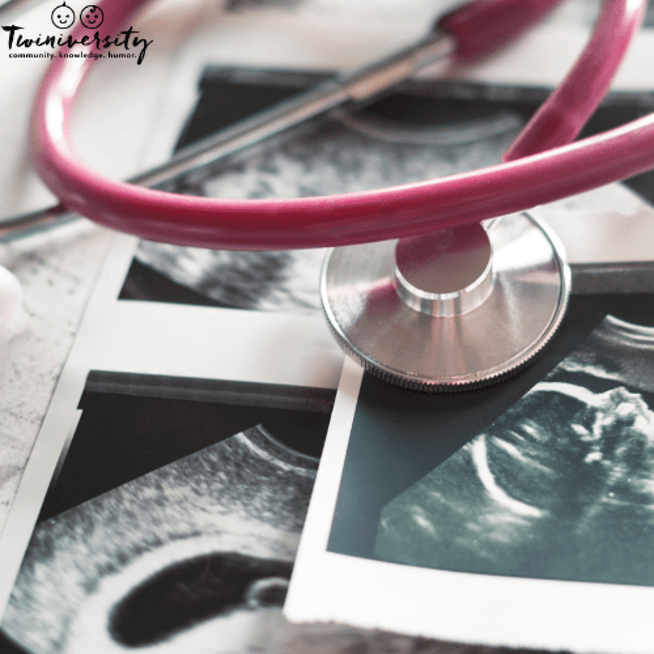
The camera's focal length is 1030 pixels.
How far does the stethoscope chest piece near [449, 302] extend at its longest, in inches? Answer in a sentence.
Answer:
The overall length of the stethoscope chest piece near [449, 302] works out to 1.8 inches.
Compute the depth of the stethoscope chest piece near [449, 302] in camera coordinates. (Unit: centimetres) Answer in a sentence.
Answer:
From the viewpoint of this photo, the stethoscope chest piece near [449, 302] is 18.8 centimetres away.
